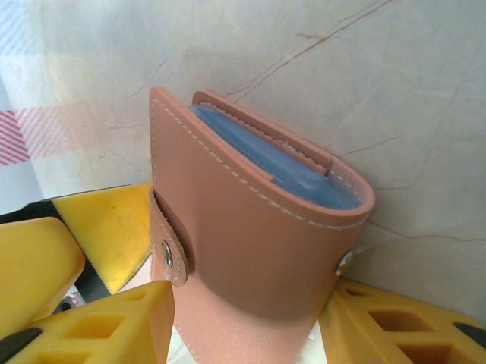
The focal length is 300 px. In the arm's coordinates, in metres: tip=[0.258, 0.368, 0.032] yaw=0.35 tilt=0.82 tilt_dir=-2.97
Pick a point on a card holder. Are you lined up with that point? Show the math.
Card holder: pixel (258, 249)
Spot straight below the gripper: (244, 295)
Error right in the image ≈ 0.013 m
Error up in the image ≈ 0.025 m
Image right, in the arm's axes = (cos(yaw), sin(yaw)) = (cos(0.35), sin(0.35)) = (0.939, 0.343)
Image up, in the arm's axes = (-sin(yaw), cos(yaw)) = (-0.343, 0.939)
Move = error right × image right + error up × image up = 0.013 × (0.939, 0.343) + 0.025 × (-0.343, 0.939) = (0.004, 0.028) m
Target = tip + move = (0.258, 0.368) + (0.004, 0.028) = (0.262, 0.396) m
Distance to move = √(0.004² + 0.028²) = 0.028 m
Lined up (within 0.02 m)? 0.028 ≥ 0.02, so no
